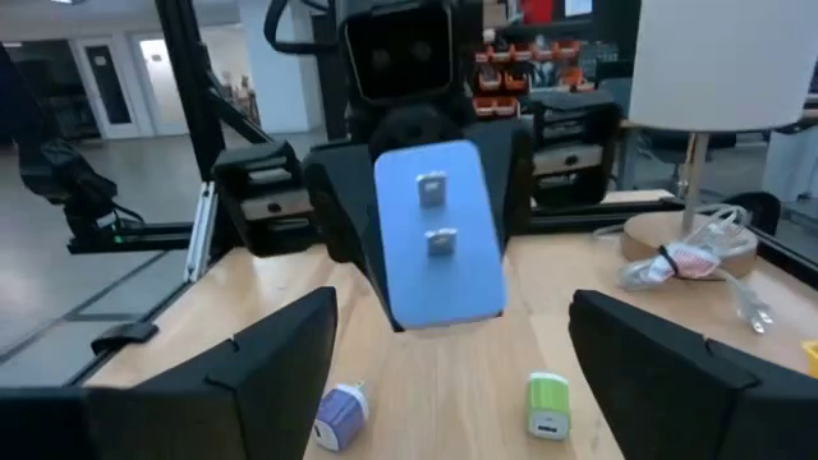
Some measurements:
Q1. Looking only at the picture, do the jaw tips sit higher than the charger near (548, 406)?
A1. Yes.

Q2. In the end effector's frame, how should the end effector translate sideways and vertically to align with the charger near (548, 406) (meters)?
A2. It's 0.08 meters right and 0.16 meters down in the gripper's frame.

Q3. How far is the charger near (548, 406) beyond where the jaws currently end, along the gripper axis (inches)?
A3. Approximately 5 inches.

